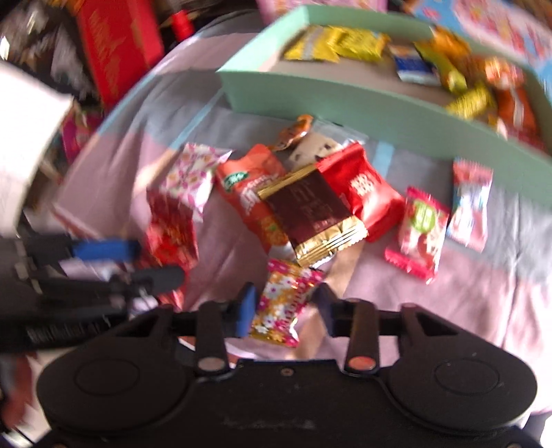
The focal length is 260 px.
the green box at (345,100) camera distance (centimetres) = 20
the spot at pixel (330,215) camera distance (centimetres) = 16
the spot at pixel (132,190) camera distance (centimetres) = 22
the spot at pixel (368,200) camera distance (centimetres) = 17
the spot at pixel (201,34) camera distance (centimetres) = 41
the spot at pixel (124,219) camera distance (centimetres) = 21
